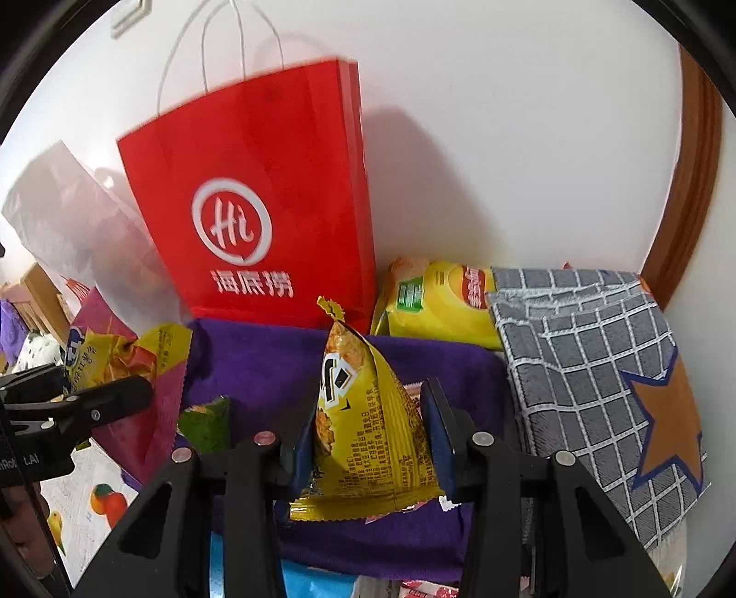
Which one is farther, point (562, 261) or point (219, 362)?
point (562, 261)

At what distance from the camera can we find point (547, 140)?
0.770 feet

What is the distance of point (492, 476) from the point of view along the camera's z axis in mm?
61

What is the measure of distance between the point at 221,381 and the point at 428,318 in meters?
0.23

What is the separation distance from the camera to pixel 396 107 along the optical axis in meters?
0.24

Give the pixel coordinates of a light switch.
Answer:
(131, 14)

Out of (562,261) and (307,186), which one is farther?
(562,261)

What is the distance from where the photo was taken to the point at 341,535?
0.17 metres

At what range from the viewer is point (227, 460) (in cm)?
7.1

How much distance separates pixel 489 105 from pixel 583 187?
16.2 cm

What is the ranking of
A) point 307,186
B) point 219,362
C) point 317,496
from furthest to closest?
1. point 219,362
2. point 307,186
3. point 317,496

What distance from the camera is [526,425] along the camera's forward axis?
18.3 centimetres

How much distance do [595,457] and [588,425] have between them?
0.03 metres

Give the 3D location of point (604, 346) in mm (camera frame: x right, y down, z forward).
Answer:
(257, 38, 238)

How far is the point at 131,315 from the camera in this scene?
0.26m

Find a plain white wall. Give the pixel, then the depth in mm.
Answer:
[483, 138], 250 mm

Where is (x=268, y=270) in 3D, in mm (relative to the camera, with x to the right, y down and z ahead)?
(-96, -38, 243)

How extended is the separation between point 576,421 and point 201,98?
0.40 metres

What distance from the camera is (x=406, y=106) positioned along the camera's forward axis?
9.28 inches
